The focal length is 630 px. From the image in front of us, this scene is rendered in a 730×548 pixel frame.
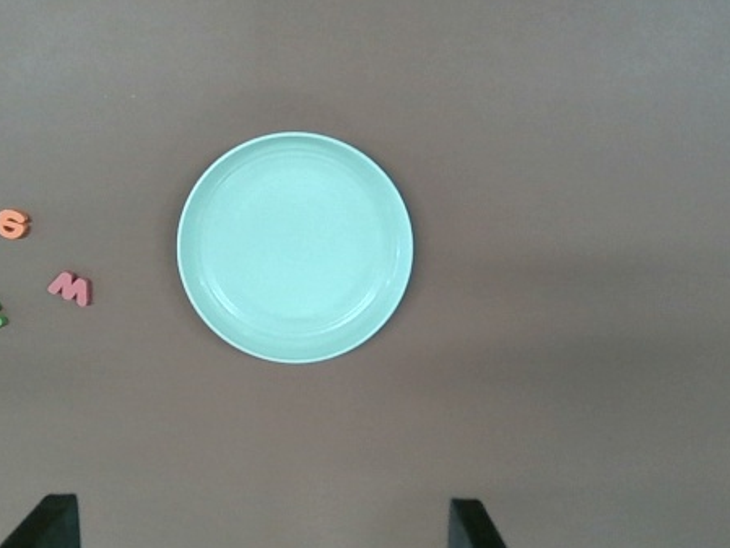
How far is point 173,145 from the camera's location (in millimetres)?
525

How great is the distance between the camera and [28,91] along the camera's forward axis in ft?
1.659

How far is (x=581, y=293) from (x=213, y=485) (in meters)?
0.392

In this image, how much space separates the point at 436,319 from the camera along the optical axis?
0.579 metres

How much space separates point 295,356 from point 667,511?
405 millimetres

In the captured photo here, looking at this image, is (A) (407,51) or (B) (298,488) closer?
(A) (407,51)

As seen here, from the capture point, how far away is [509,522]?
63.5 centimetres

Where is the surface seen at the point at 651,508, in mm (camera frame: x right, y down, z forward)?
(282, 232, 641)

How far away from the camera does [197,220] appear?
0.524 m

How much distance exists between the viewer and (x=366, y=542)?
63.0 cm

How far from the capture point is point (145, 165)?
0.527 meters

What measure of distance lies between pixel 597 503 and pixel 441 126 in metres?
0.400

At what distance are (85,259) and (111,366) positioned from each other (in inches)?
4.08

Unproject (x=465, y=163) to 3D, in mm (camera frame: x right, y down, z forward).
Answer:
(85, -94, 548)

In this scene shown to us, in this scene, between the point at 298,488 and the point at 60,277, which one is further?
the point at 298,488

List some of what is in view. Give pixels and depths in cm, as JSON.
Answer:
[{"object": "pale green plate", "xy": [295, 247], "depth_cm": 54.9}]

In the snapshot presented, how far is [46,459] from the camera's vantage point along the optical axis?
1.921 feet

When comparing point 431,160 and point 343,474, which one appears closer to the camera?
point 431,160
